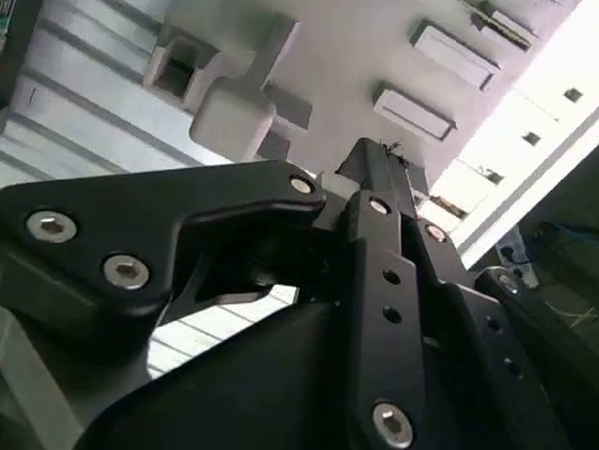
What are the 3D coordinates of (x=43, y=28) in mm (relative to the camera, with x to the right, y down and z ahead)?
(-170, -131, 350)

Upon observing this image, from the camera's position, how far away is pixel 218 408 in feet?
0.214

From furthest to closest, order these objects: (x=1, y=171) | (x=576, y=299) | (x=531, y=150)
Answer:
(x=576, y=299) > (x=1, y=171) > (x=531, y=150)

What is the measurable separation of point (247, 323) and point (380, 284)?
41.6cm

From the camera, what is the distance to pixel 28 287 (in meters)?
0.070

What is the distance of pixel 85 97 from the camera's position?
14.82 inches

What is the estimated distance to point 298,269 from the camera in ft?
0.372

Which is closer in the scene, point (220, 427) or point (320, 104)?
point (220, 427)

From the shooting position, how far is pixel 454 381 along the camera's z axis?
86 mm

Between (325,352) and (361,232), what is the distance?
31 millimetres

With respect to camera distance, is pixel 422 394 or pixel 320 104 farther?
pixel 320 104

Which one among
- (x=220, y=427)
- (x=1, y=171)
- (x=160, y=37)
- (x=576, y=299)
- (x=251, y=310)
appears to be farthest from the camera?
(x=576, y=299)

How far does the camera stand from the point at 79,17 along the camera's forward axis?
34.4 cm

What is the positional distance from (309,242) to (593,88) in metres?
0.312

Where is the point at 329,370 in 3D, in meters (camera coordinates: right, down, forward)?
(0.005, 0.021, 0.077)

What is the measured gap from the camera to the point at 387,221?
11.4 cm

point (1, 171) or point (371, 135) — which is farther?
point (1, 171)

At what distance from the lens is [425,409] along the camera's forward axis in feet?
0.223

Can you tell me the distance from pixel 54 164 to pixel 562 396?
40.4 cm

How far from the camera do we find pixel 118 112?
14.99 inches

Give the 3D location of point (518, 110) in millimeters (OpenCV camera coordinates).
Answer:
(153, -80, 348)

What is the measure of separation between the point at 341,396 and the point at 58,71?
0.370 meters

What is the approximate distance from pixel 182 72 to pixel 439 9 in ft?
0.549
